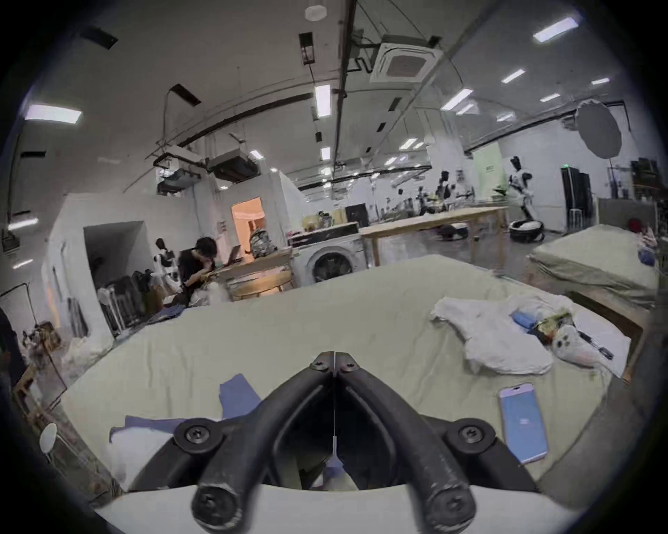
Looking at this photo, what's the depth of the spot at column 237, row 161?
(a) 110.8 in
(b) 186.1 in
b

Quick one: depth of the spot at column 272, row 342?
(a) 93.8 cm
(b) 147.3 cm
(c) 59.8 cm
c

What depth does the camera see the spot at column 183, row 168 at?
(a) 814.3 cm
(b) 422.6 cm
b

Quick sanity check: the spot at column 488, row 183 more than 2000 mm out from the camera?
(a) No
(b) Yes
b

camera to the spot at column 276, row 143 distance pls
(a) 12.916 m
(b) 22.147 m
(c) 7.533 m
c

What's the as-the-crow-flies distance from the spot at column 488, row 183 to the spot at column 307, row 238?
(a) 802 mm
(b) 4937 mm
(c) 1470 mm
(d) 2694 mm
b

